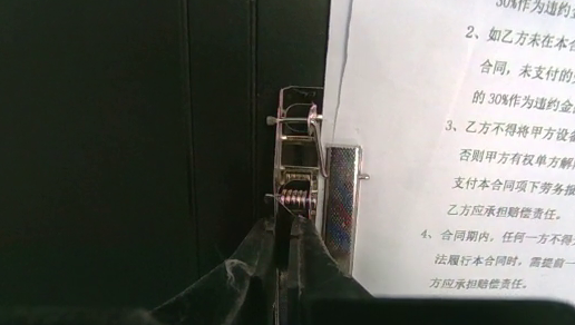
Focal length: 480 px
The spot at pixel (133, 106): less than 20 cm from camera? yes
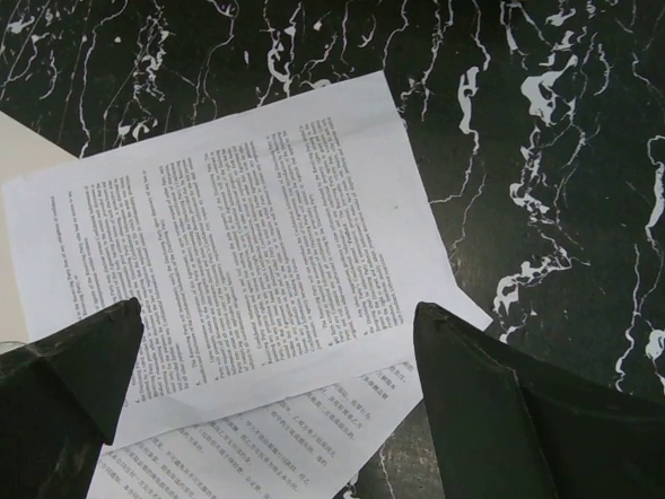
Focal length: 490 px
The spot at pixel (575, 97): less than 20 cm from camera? no
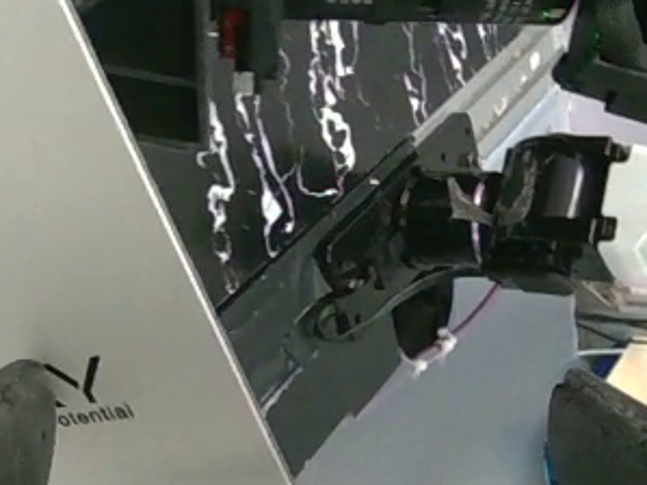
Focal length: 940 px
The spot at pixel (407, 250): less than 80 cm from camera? yes
